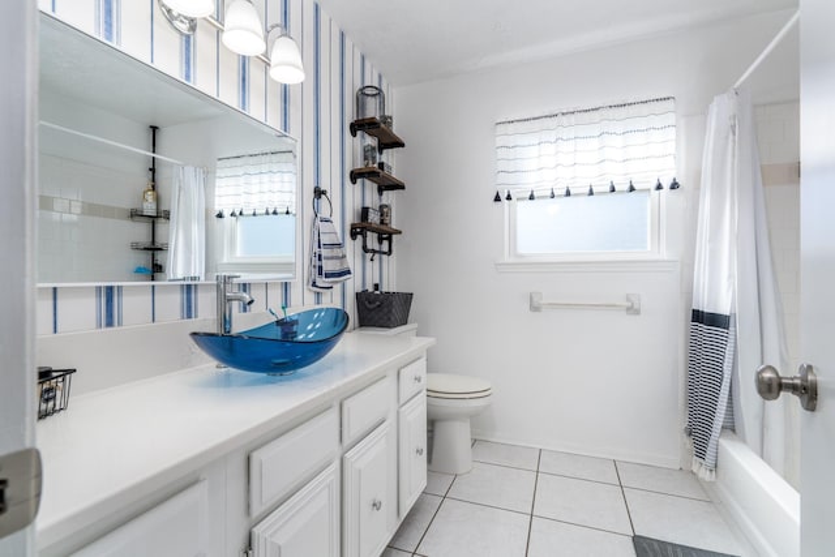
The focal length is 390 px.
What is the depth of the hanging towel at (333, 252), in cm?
194.5
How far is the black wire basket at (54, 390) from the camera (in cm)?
85.1
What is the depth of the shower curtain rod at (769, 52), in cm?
158.1
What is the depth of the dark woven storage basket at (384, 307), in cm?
227.1
